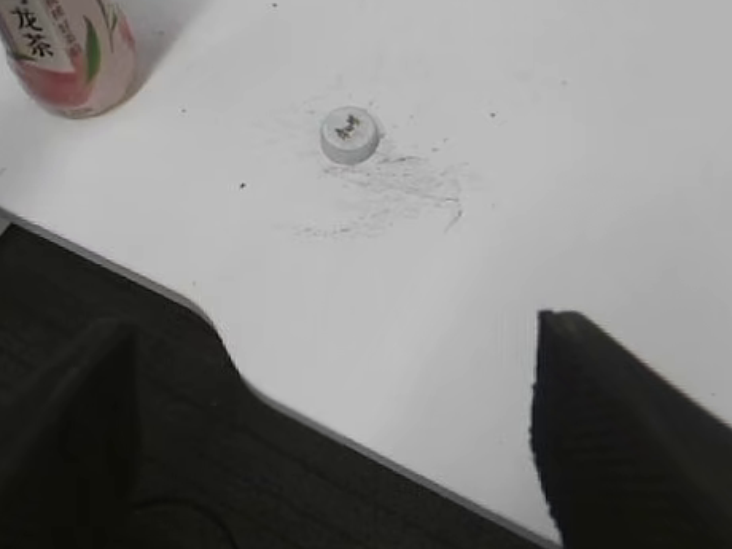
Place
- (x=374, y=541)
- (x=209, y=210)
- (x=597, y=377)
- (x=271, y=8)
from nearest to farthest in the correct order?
1. (x=597, y=377)
2. (x=209, y=210)
3. (x=271, y=8)
4. (x=374, y=541)

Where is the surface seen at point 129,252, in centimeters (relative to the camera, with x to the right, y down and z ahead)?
(-11.6, -1.1, 38.2)

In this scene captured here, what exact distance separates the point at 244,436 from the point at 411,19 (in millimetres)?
808

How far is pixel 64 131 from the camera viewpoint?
0.415m

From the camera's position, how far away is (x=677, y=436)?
8.6cm

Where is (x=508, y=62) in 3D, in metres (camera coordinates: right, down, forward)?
(0.079, -0.118, 0.429)

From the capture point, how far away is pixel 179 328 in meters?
1.202

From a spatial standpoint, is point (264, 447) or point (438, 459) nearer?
point (438, 459)

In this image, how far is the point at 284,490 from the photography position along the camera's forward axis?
109.8cm

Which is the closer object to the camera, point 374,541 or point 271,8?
point 271,8

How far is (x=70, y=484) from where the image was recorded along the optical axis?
9.5 centimetres

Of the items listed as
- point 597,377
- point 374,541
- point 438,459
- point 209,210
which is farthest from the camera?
point 374,541

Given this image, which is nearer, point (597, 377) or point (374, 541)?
point (597, 377)

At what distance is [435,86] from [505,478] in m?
0.208

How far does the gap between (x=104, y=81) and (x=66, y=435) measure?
345 millimetres

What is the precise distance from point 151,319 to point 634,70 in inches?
36.92

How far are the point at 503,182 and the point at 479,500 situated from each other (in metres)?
0.155

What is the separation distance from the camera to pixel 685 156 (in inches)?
15.71

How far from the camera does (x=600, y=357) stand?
0.338ft

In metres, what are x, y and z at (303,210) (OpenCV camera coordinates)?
(-0.032, -0.032, 0.390)

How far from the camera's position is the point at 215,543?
3.523 feet

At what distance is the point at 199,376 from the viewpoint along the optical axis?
1.170 metres

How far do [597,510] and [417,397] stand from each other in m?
0.250
